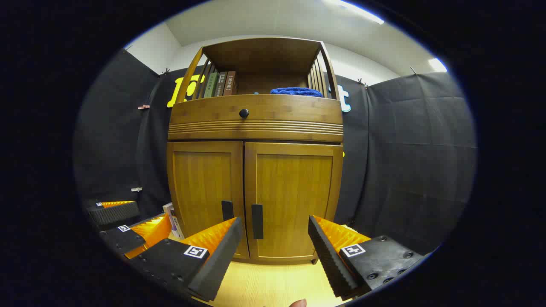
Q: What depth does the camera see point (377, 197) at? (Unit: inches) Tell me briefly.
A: Along the camera's viewing axis, point (377, 197) is 33.9 in out.
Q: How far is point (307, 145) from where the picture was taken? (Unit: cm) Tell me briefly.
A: Seen from the camera, point (307, 145) lies at a depth of 35.9 cm.
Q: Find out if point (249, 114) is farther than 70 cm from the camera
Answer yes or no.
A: No.
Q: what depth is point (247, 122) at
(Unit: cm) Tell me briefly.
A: The estimated depth of point (247, 122) from the camera is 36.1 cm.
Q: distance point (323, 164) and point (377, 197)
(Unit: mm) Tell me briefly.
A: The actual distance between point (323, 164) and point (377, 197) is close to 955 mm.
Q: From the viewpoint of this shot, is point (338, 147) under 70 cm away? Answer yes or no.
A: Yes.
